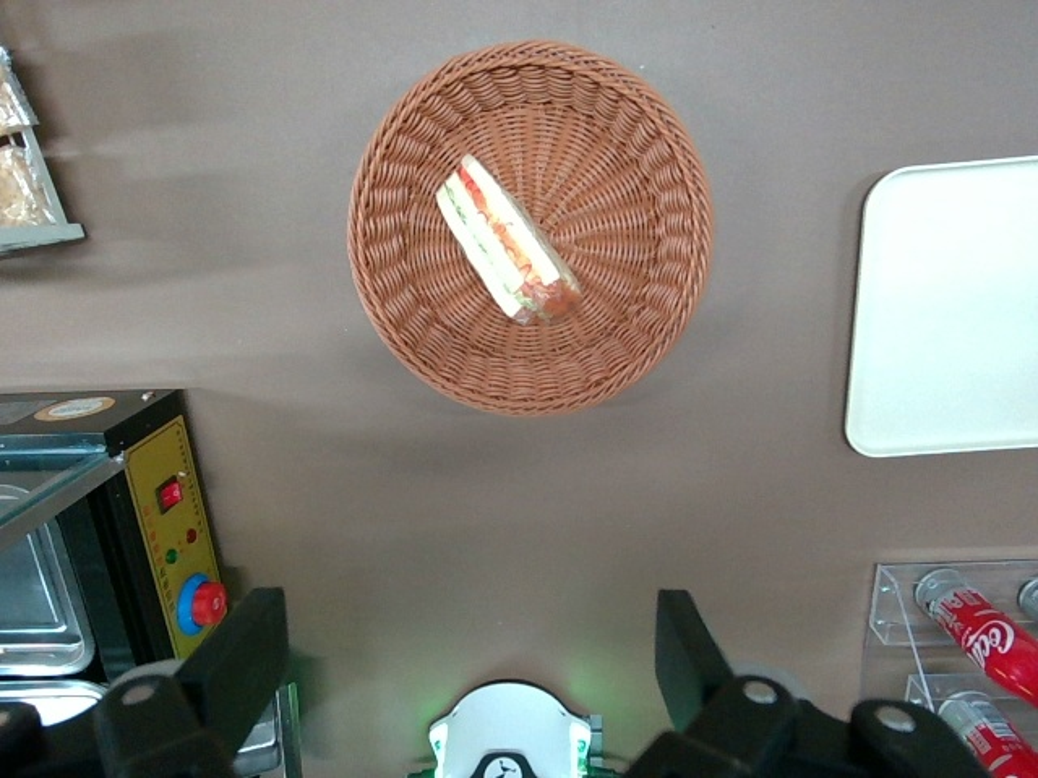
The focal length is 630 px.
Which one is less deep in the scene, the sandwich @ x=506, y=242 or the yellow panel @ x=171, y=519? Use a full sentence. Of the two, the sandwich @ x=506, y=242 and the yellow panel @ x=171, y=519, the one nearest the camera is the sandwich.
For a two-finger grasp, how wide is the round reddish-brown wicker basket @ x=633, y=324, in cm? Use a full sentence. From the image, the width of the round reddish-brown wicker basket @ x=633, y=324 is estimated at 29 centimetres.
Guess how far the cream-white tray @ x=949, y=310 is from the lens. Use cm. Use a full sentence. Along the camera's viewing axis, the cream-white tray @ x=949, y=310 is 57 centimetres out.
